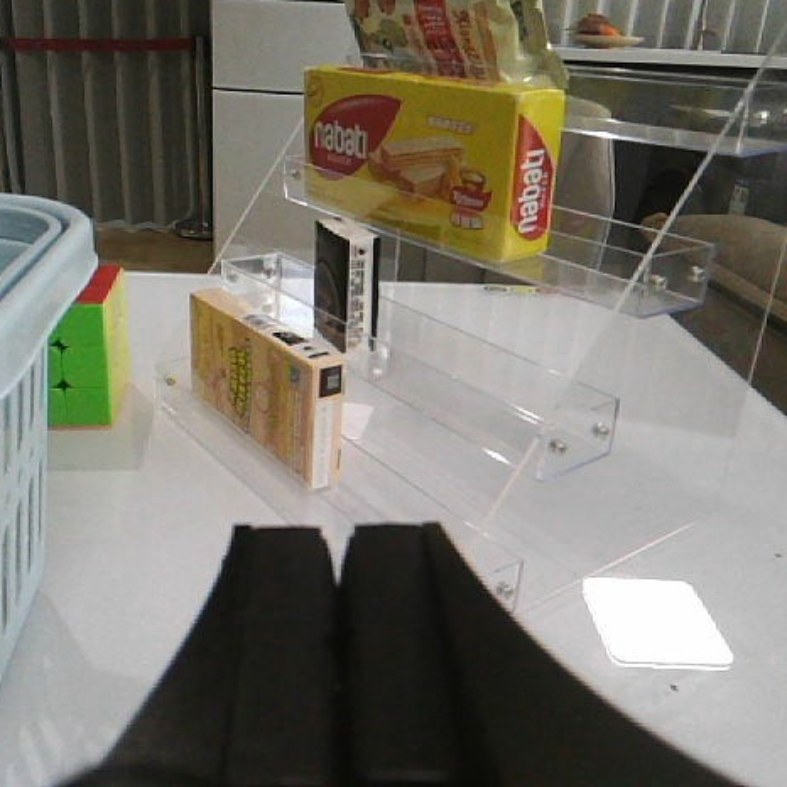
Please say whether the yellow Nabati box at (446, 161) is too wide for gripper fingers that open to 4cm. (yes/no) Yes.
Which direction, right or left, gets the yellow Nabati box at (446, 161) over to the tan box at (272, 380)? left
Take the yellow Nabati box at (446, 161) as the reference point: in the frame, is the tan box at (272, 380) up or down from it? down
